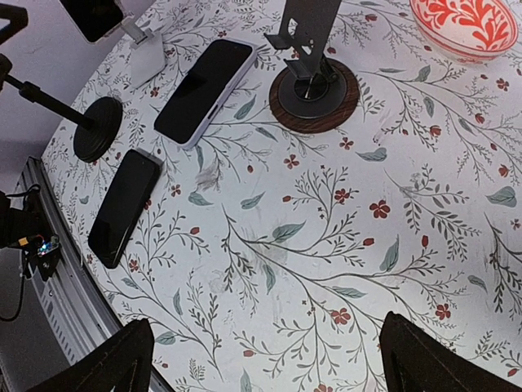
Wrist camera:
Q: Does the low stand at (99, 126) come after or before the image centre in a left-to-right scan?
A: before
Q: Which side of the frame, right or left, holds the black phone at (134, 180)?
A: left
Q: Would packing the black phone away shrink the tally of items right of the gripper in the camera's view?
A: no
